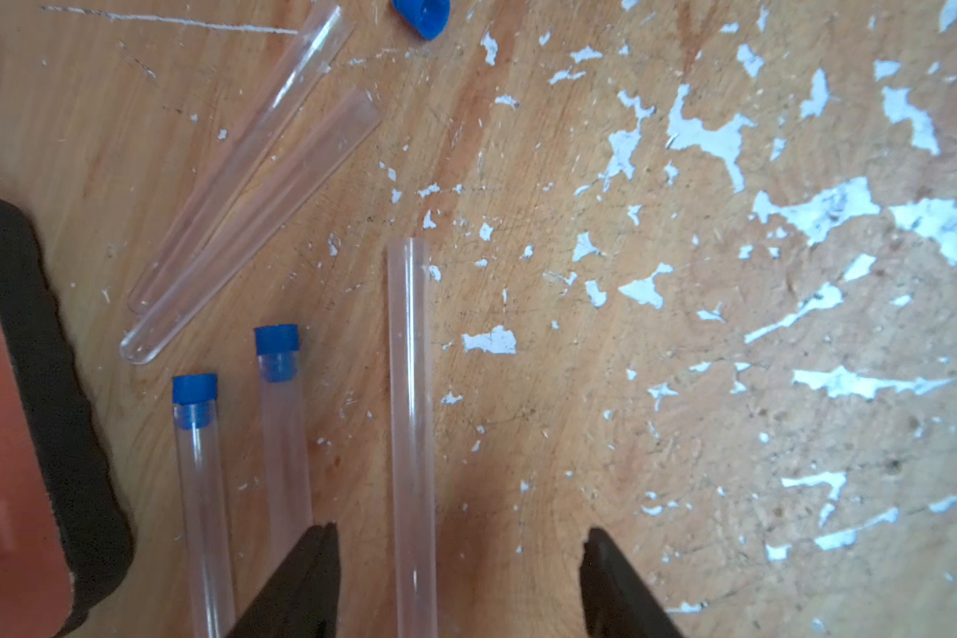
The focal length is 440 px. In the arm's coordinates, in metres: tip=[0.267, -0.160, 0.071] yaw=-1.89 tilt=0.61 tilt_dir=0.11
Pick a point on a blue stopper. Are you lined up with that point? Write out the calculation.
Blue stopper: pixel (420, 0)
Where the gripper would land if lowered vertically: (512, 472)
Offset right in the picture: about -0.029 m
Offset up in the picture: about 0.158 m
Picture right, in the arm's axes = (cos(yaw), sin(yaw)) = (cos(-1.89), sin(-1.89)) = (-0.314, -0.949)
Picture up, in the arm's axes = (-sin(yaw), cos(yaw)) = (0.949, -0.314)
Move = offset right * picture right + offset up * picture up = -0.029 * (-0.314, -0.949) + 0.158 * (0.949, -0.314) = (0.159, -0.022) m
Goal = tip + move = (0.267, -0.160) + (0.159, -0.022) = (0.426, -0.182) m
Distance to move = sqrt(0.159^2 + (-0.022)^2) = 0.161 m
Lined up (within 0.02 m)? 0.161 >= 0.02, so no
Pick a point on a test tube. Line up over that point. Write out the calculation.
Test tube: pixel (277, 340)
Where the gripper would land if lowered vertically: (512, 472)
Offset right in the picture: about -0.088 m
Offset up in the picture: about 0.044 m
Picture right, in the arm's axes = (cos(yaw), sin(yaw)) = (cos(-1.89), sin(-1.89)) = (-0.314, -0.949)
Picture up, in the arm's axes = (-sin(yaw), cos(yaw)) = (0.949, -0.314)
Move = offset right * picture right + offset up * picture up = -0.088 * (-0.314, -0.949) + 0.044 * (0.949, -0.314) = (0.069, 0.070) m
Goal = tip + move = (0.267, -0.160) + (0.069, 0.070) = (0.336, -0.090) m
Distance to move = sqrt(0.069^2 + 0.070^2) = 0.098 m
Lined up before moving (within 0.02 m)? 0.098 >= 0.02, so no
